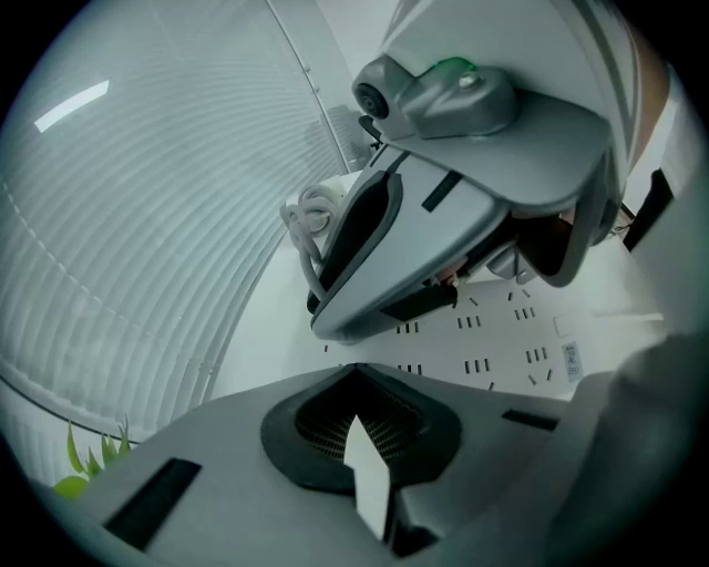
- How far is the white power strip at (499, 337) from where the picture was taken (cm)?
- about 10.3 centimetres
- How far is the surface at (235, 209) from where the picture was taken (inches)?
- about 11.1 inches
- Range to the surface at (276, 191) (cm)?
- about 37.9 centimetres
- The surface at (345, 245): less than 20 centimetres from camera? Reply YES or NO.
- YES
